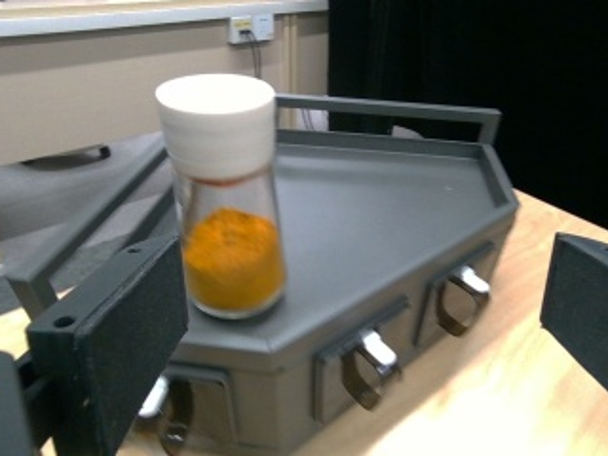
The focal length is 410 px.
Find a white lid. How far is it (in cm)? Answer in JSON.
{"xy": [213, 107], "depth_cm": 17.8}
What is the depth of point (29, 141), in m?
1.369
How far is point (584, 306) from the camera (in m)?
0.084
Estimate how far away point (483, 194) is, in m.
0.388
